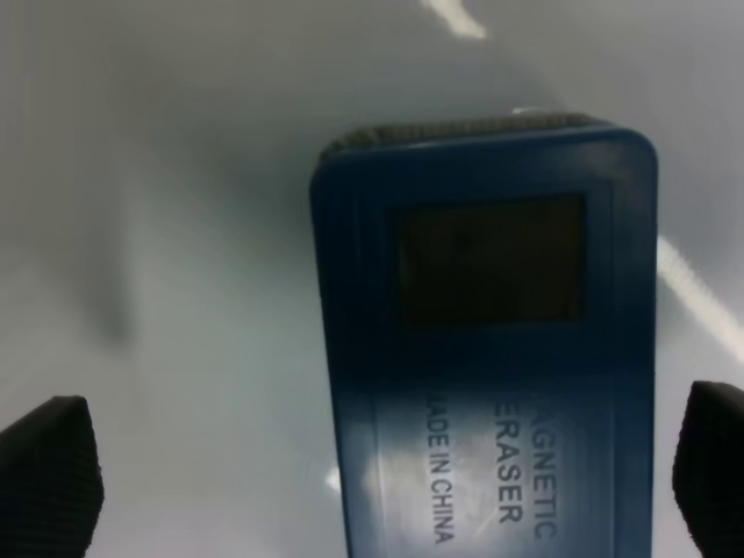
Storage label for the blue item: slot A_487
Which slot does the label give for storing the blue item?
The label gives slot A_487.
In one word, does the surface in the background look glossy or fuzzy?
Glossy
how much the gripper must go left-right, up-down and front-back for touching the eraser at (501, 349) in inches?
right 0.7; up 0.8; forward 0.2
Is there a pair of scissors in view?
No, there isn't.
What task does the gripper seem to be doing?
It seems to be reaching to grasp a blue magnetic eraser.
